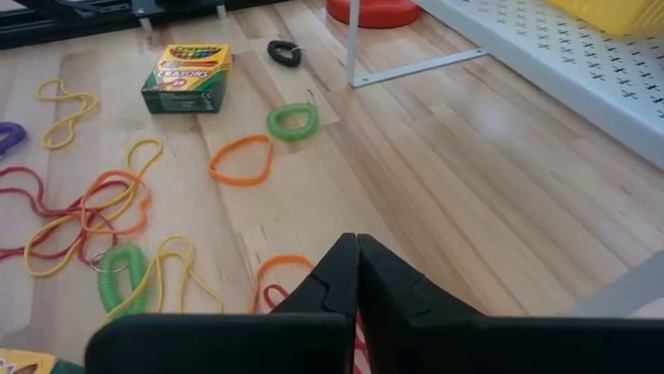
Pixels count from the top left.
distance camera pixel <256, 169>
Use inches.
That's 12.0 inches.
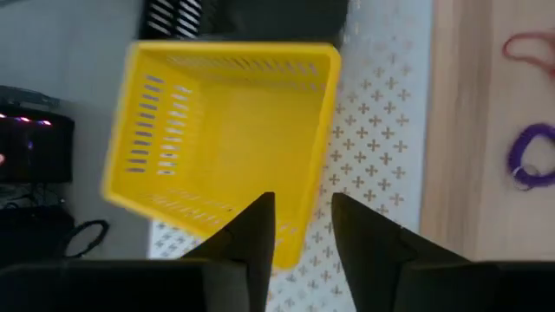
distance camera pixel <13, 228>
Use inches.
That's 66.8 inches.
